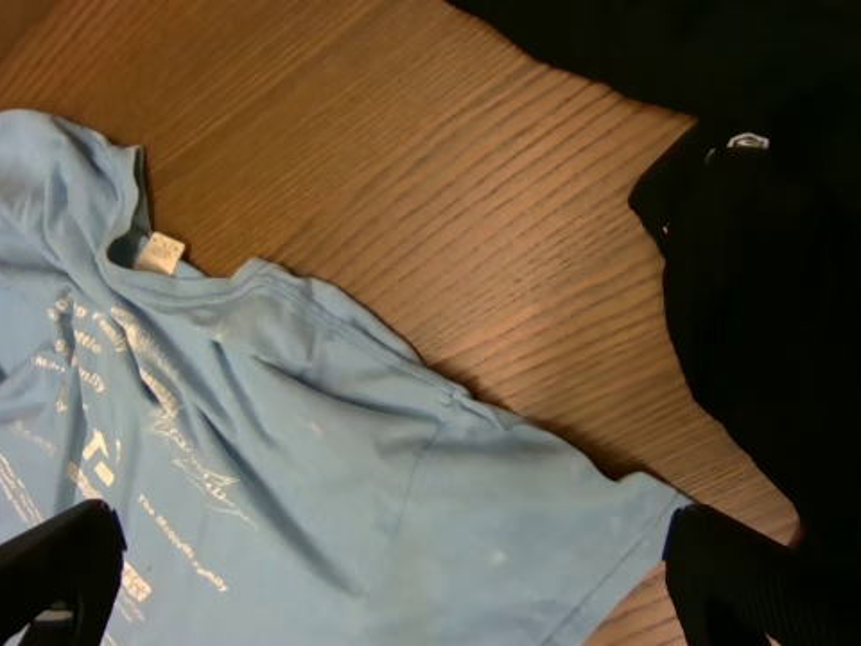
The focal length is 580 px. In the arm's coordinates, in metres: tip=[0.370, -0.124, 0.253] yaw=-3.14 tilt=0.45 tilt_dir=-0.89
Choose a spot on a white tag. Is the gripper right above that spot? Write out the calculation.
White tag: at (160, 253)
Where the gripper would land: (523, 347)
Error right in the image ~ -0.254 m
Error up in the image ~ 0.055 m
Image right, in the arm's axes = (cos(yaw), sin(yaw)) = (cos(-3.14), sin(-3.14)) = (-1.000, -0.002)
Image up, in the arm's axes = (-sin(yaw), cos(yaw)) = (0.002, -1.000)
Move = error right * image right + error up * image up = -0.254 * (-1.000, -0.002) + 0.055 * (0.002, -1.000) = (0.254, -0.054) m
Target = tip + move = (0.370, -0.124) + (0.254, -0.054) = (0.624, -0.178) m
Distance to move = sqrt(0.254**2 + (-0.054)**2) = 0.260 m
Lined up (within 0.02 m)? 0.260 >= 0.02, so no
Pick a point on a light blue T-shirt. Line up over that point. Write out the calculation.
Light blue T-shirt: at (352, 510)
Where the gripper would land: (523, 347)
Error right in the image ~ -0.108 m
Error up in the image ~ -0.114 m
Image right, in the arm's axes = (cos(yaw), sin(yaw)) = (cos(-3.14), sin(-3.14)) = (-1.000, -0.002)
Image up, in the arm's axes = (-sin(yaw), cos(yaw)) = (0.002, -1.000)
Move = error right * image right + error up * image up = -0.108 * (-1.000, -0.002) + (-0.114) * (0.002, -1.000) = (0.108, 0.114) m
Target = tip + move = (0.370, -0.124) + (0.108, 0.114) = (0.478, -0.010) m
Distance to move = sqrt(0.108**2 + 0.114**2) = 0.157 m
Lined up already (within 0.02 m)? 0.157 >= 0.02, so no
